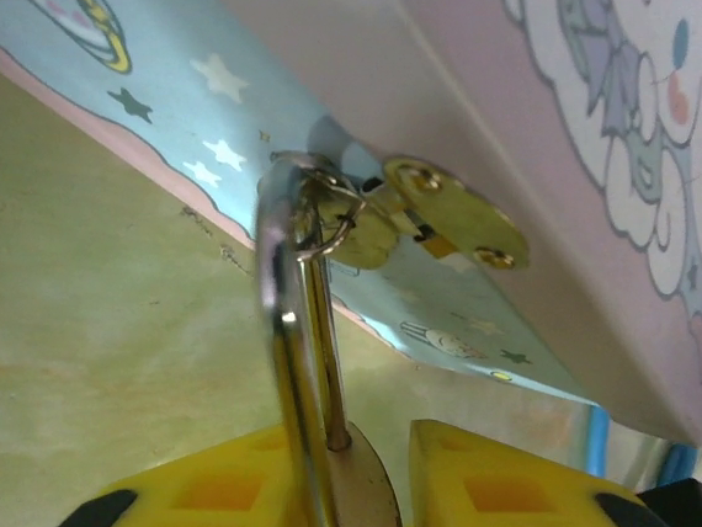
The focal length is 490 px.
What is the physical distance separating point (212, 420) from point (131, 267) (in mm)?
37

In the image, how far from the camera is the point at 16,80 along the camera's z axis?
78 millimetres

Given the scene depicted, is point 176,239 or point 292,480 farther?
point 176,239

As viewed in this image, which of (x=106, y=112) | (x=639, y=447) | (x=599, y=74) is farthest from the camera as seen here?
(x=639, y=447)

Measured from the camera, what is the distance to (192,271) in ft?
0.327

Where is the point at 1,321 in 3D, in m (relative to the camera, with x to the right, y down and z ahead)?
(-0.057, 0.010, 0.079)

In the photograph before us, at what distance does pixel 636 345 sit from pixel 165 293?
3.21 inches

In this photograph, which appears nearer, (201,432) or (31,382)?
(31,382)

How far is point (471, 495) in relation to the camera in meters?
0.066

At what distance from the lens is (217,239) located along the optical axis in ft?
0.337

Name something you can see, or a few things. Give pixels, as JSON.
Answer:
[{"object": "pastel cartoon tin", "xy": [554, 139]}, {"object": "brass clasp", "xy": [450, 213]}]

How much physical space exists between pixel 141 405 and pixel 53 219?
0.125ft

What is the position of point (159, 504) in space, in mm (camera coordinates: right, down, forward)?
(-25, 31, 62)

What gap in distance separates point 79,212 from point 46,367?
27mm

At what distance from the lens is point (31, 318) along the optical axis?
81mm

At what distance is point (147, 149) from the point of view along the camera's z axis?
3.46 inches

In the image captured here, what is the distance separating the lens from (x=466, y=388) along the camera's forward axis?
0.166 metres

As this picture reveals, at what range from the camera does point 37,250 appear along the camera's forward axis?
81 mm
